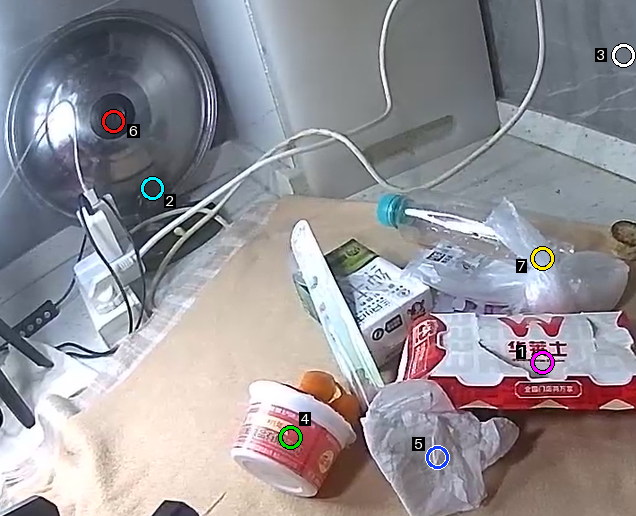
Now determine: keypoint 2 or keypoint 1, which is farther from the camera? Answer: Keypoint 2 is further away.
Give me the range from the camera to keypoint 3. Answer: It's about 49.1 centimetres away.
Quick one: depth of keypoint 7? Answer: Maybe 37.1 centimetres.
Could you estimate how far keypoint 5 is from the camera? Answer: About 27.1 centimetres from the camera.
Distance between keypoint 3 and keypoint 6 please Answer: roughly 62.1 centimetres
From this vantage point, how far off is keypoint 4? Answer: 30.0 centimetres from the camera.
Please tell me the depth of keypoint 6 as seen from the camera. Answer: 69.7 centimetres.
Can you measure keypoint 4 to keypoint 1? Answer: 15.4 centimetres or so.
